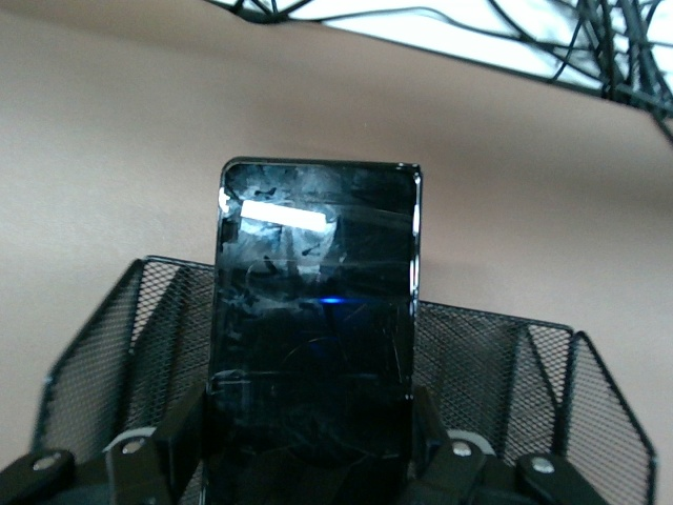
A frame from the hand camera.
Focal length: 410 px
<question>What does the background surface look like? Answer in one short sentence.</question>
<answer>It is a plain, smooth beige surface.</answer>
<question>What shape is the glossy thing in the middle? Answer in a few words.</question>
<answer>A flat rectangle with rounded corners</answer>
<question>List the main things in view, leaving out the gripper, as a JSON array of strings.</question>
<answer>["black phone", "black mesh basket", "black cables"]</answer>
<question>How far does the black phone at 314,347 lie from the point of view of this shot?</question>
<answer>Roughly 0.142 meters</answer>
